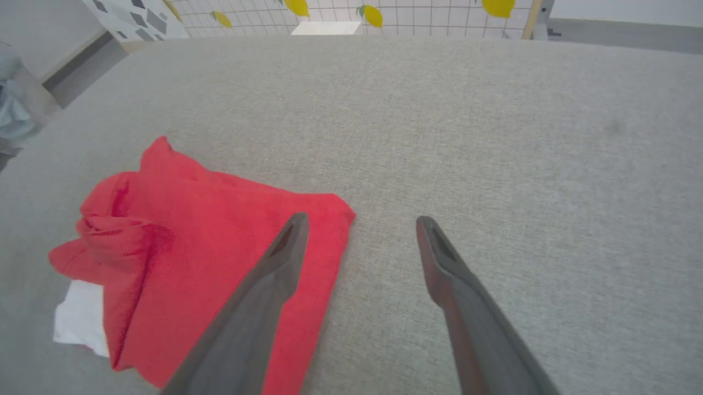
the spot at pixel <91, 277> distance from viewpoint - 19.1cm
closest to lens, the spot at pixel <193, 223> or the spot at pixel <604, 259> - The spot at pixel <604, 259>
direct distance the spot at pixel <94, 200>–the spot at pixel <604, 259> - 36.2cm
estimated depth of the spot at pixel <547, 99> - 24.1cm
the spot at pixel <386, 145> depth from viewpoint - 23.8cm
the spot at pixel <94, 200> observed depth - 20.7cm
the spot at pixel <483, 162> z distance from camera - 21.2cm
